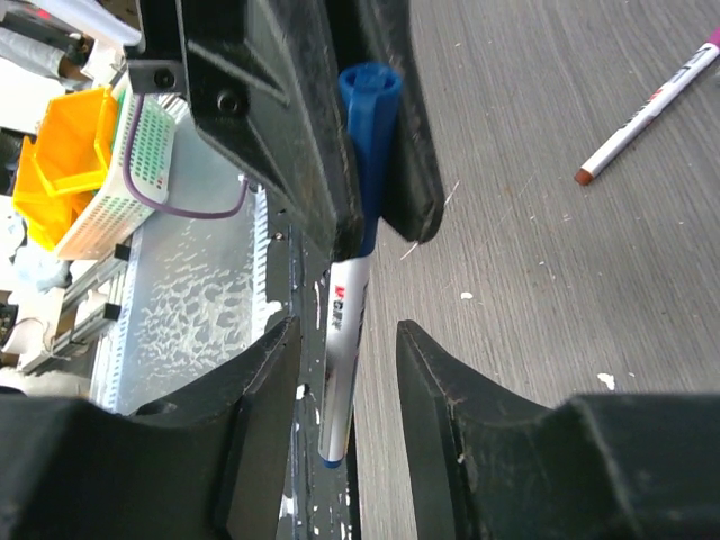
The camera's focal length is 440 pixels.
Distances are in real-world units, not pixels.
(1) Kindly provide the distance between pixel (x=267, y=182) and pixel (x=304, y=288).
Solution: Around 338 mm.
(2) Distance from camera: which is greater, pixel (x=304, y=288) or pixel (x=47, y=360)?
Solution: Pixel (x=47, y=360).
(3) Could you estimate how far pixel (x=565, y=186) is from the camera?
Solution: Around 295 mm.
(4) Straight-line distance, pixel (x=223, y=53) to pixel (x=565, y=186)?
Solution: Around 251 mm.
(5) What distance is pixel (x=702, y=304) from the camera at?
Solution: Around 228 mm.
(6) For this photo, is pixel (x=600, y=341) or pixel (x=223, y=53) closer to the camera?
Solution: Pixel (x=223, y=53).
